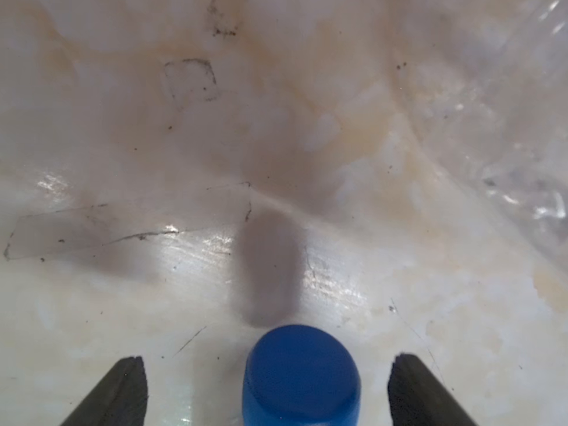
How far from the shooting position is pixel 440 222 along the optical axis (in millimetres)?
132

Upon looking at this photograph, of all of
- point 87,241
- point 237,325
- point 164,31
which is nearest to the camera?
point 164,31

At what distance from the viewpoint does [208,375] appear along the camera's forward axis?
0.460 ft

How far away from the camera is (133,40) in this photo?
0.089 metres

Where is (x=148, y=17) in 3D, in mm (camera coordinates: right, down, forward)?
(-33, -44, 88)

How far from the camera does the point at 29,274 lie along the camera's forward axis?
0.363 ft

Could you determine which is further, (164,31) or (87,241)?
(87,241)

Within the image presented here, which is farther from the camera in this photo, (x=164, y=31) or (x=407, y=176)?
(x=407, y=176)

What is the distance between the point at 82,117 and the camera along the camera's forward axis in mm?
95

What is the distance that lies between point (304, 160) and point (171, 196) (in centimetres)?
3.9

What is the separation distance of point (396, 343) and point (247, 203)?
7.8cm

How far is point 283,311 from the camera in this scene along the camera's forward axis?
135 millimetres

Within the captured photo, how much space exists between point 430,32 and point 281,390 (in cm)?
9.5

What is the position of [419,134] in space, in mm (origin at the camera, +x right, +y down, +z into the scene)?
(40, -22, 116)

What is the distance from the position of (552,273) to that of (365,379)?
7.8 centimetres

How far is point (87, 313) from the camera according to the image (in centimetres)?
12.0

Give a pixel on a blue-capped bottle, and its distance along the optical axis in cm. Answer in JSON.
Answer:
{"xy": [297, 389], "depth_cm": 10.2}

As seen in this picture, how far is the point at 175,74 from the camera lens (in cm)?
9.5
